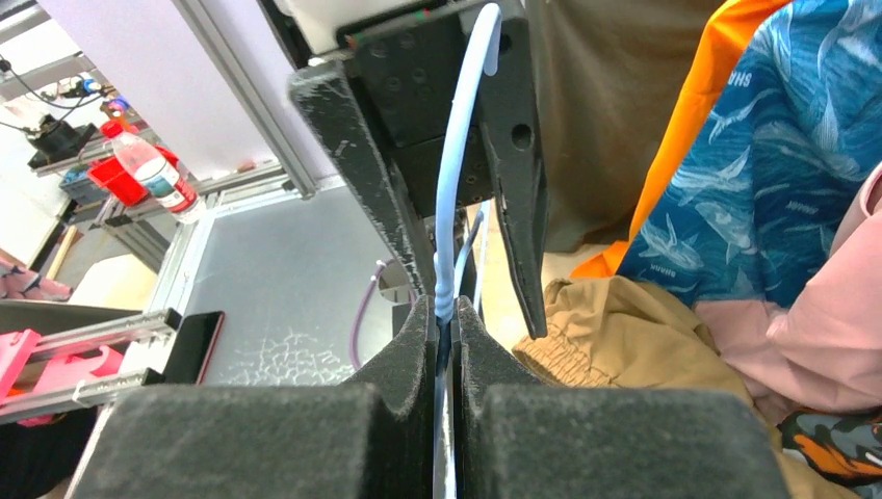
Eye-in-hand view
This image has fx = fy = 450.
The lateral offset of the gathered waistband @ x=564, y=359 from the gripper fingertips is 11.3 cm to the right.
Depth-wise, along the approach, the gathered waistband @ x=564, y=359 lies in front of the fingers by 11.5 cm.
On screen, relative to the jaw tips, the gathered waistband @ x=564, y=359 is lower.
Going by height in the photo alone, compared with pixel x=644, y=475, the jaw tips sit higher.
